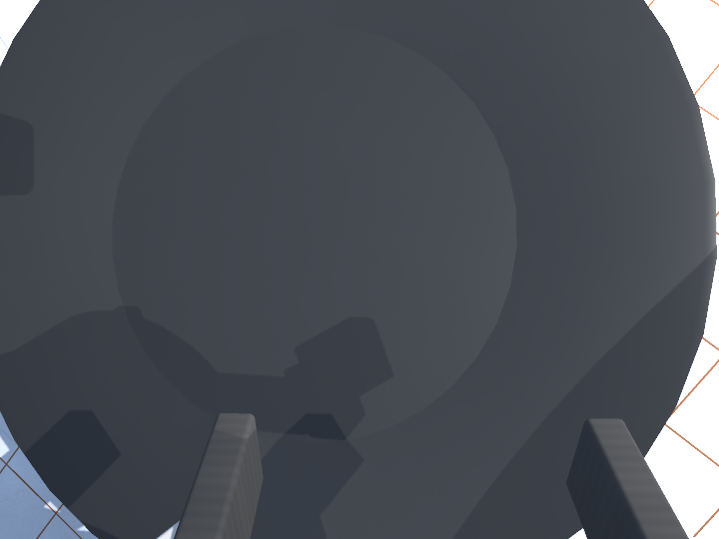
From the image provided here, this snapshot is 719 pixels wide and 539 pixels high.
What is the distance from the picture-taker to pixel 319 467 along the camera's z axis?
0.598ft

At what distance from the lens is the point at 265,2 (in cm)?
18.7

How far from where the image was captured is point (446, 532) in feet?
0.55

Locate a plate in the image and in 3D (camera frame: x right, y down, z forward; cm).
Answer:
(346,254), at (-0.5, -0.6, 18.4)

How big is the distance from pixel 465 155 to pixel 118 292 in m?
0.14

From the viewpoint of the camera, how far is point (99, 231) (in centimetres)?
19.9

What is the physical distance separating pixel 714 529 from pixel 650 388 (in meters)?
0.06

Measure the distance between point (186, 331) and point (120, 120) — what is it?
0.278 ft

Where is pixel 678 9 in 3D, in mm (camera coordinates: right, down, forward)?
(105, -86, 170)

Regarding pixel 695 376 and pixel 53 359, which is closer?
pixel 695 376

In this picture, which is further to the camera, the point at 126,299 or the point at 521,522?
the point at 126,299

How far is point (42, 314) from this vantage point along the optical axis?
0.643ft

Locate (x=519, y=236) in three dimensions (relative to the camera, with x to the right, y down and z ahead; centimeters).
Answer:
(5.4, -1.1, 17.3)

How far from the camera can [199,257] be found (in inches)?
7.62

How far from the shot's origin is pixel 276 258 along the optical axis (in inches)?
7.41

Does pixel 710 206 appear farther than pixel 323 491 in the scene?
No

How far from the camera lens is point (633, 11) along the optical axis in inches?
6.17

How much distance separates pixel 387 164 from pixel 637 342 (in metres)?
0.10
